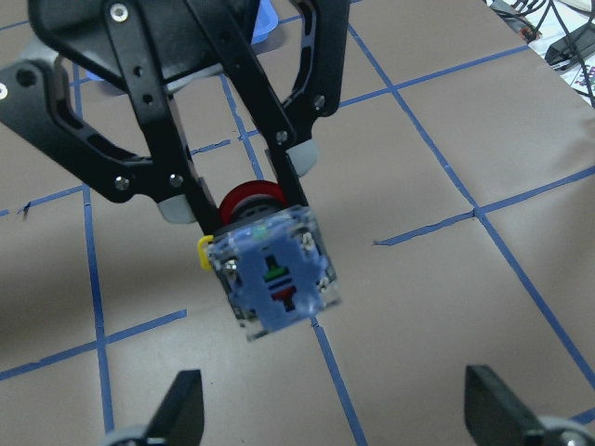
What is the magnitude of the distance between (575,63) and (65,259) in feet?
2.770

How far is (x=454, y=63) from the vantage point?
2.230 ft

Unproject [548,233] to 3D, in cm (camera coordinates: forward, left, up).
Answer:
(51.5, -29.8, -1.3)

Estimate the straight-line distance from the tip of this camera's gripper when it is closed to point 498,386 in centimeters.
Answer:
5.8

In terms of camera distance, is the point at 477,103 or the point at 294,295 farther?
the point at 477,103

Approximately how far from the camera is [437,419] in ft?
1.386

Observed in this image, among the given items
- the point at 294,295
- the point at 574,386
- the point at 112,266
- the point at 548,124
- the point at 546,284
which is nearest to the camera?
the point at 294,295

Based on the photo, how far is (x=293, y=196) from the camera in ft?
0.586

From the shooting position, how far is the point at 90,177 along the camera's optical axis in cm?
15.9

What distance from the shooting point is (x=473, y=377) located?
138mm

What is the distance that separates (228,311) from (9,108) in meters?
0.384

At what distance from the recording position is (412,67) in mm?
685

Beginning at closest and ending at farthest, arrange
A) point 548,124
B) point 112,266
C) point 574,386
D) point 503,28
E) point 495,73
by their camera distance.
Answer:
point 574,386
point 112,266
point 548,124
point 495,73
point 503,28

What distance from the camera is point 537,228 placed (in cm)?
52.0

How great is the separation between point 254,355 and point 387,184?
275mm

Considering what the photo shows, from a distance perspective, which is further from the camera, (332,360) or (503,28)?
(503,28)

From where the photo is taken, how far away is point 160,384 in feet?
1.524

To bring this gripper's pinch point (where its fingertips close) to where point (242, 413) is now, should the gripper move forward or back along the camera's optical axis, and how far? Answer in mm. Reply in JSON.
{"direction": "forward", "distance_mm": 282}

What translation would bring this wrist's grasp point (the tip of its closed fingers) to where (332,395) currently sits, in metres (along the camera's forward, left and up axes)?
(0.283, -0.022, -0.119)

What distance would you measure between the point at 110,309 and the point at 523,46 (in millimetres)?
718

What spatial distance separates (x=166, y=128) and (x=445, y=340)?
40.1 centimetres

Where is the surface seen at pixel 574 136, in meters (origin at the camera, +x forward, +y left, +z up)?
(0.586, -0.374, 0.118)

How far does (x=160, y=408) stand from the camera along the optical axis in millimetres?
121

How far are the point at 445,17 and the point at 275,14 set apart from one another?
29.3 centimetres

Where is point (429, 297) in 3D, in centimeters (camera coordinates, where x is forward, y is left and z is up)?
(48.7, -14.7, -8.4)

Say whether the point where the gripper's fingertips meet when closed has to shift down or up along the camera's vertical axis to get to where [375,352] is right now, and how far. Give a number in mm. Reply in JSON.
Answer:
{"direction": "down", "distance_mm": 81}

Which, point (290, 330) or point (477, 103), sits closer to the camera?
point (290, 330)
